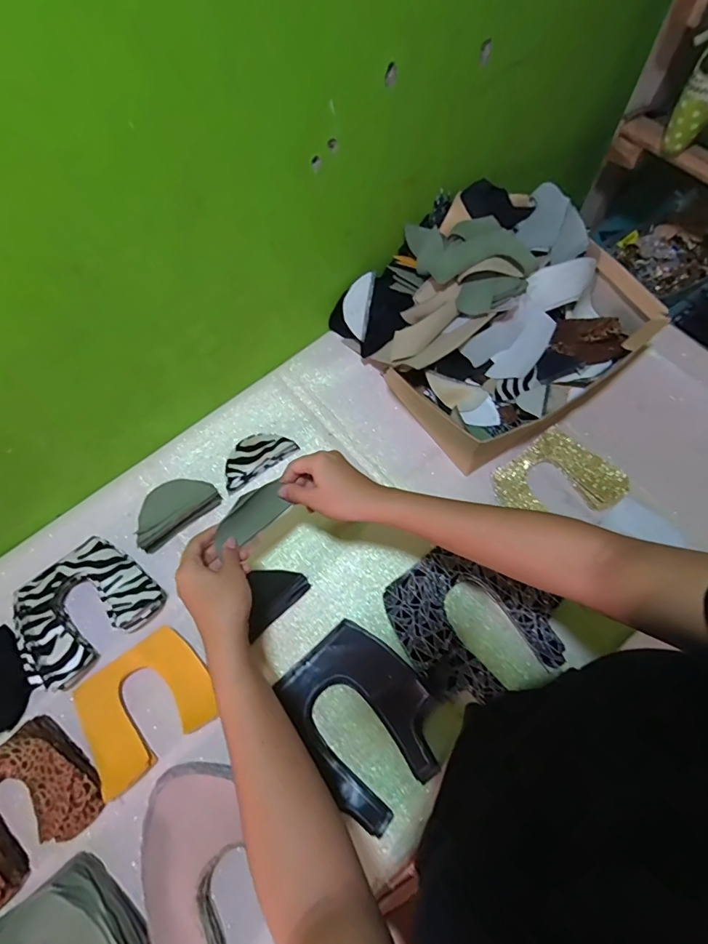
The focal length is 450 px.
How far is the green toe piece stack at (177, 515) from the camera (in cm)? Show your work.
Edges: (136, 543), (215, 486)
Physical span ≈ 13.2 cm
Apparent span = sqrt((215 - 136)^2 + (543 - 486)^2) = 97 px
Distance = focal length * physical span / apparent span = 450 * 13.2 / 97 = 61.2 cm
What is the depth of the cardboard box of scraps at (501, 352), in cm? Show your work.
Edges: (395, 398), (585, 225)
Physical span ≈ 37.0 cm
Apparent span = sqrt((585 - 395)^2 + (398 - 225)^2) = 257 px
Distance = focal length * physical span / apparent span = 450 * 37.0 / 257 = 64.8 cm
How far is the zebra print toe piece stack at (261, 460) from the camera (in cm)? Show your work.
Edges: (226, 490), (296, 442)
Physical span ≈ 12.2 cm
Apparent span = sqrt((296 - 226)^2 + (490 - 442)^2) = 85 px
Distance = focal length * physical span / apparent span = 450 * 12.2 / 85 = 64.6 cm
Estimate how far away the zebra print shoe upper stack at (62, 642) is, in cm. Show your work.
Edges: (23, 669), (143, 568)
Physical span ≈ 19.6 cm
Apparent span = sqrt((143 - 23)^2 + (669 - 568)^2) = 157 px
Distance = focal length * physical span / apparent span = 450 * 19.6 / 157 = 56.2 cm
